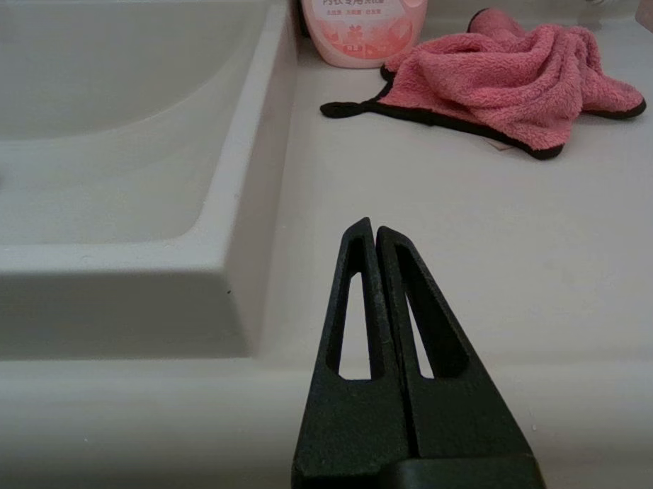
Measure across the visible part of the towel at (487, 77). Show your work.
Actual span: about 19.8 cm
Endpoints: (390, 58), (644, 109)
Apparent span = sqrt((644 - 390)^2 + (109 - 58)^2) = 259 px
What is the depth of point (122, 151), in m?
0.398
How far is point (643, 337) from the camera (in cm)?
20.3
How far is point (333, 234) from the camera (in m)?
0.254
